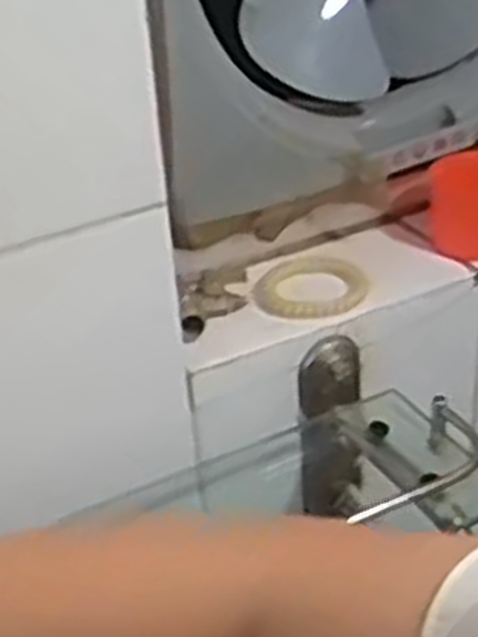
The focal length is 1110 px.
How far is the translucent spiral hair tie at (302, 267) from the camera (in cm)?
69.8
